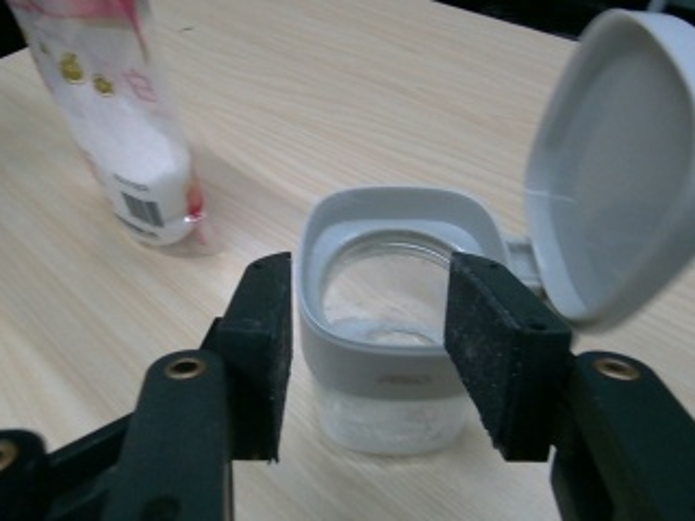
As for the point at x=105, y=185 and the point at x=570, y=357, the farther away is the point at x=105, y=185.
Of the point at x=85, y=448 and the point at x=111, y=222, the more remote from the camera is the point at x=111, y=222.
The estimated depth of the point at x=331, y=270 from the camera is 19 cm.
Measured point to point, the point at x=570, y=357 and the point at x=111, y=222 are 32 cm apart.
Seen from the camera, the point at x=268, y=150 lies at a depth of 37 cm.
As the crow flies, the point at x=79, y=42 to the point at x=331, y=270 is 15 cm.
